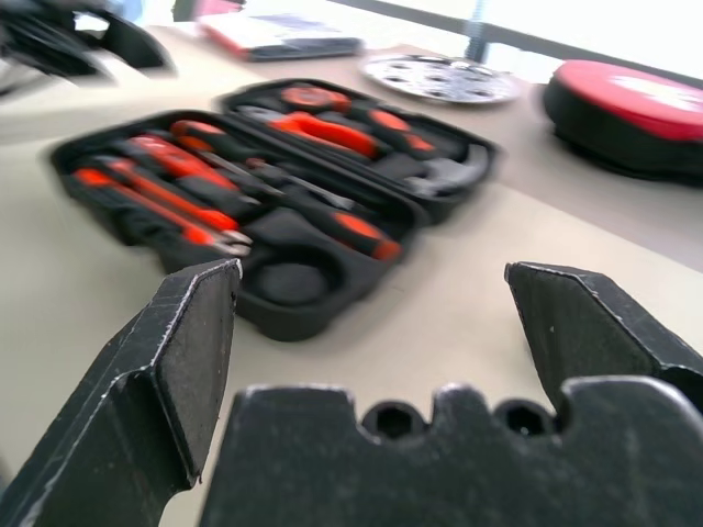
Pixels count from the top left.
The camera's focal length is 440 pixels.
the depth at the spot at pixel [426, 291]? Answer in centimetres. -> 26.6 cm
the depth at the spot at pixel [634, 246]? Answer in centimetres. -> 33.8 cm
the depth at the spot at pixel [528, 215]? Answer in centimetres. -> 35.8 cm
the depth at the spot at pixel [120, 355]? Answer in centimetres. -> 6.1 cm
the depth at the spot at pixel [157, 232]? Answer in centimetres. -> 24.3 cm
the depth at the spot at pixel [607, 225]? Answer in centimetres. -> 35.9 cm
